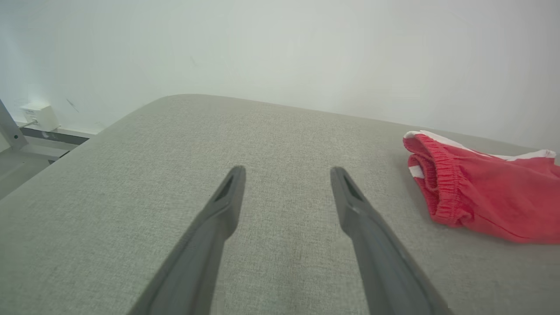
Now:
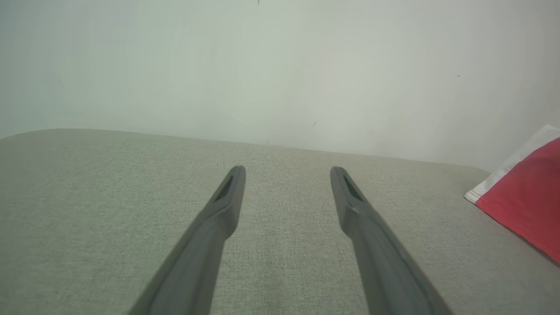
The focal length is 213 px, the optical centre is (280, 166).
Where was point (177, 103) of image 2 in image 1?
[274, 76]
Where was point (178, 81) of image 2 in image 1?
[277, 57]
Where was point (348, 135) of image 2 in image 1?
[434, 112]
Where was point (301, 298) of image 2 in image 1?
[406, 215]
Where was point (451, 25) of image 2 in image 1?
out of view
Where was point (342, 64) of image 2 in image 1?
[437, 36]
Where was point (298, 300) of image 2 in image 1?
[404, 216]
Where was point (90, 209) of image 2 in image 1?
[244, 143]
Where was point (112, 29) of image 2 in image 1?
[230, 12]
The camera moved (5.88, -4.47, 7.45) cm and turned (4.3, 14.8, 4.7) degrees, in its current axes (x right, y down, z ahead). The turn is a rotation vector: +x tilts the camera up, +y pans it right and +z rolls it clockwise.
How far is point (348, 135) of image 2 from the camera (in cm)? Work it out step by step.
In image 1: (434, 112)
Lens distortion: small
With the camera's turn undone = (434, 112) rotated by (-4.3, -14.8, -4.7) degrees = (357, 126)
Disparity in x = 357 - 348 = 9 px, too small to triangulate
Estimated depth ~ 61.5 cm
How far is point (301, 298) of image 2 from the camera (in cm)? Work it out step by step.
In image 1: (406, 215)
Lens distortion: small
With the camera's turn undone = (406, 215) rotated by (-4.3, -14.8, -4.7) degrees = (346, 218)
Disparity in y = 218 - 298 = -80 px
Pixels from centre = 218 - 166 = 52 px
Depth = (focal length * move down - pixels from centre * move ahead) / disparity = (213 * (-4.47) - 52 * 7.45) / (-80) = (-952.11 - 387.4) / (-80) = -1339.51 / (-80) = 16.7 cm
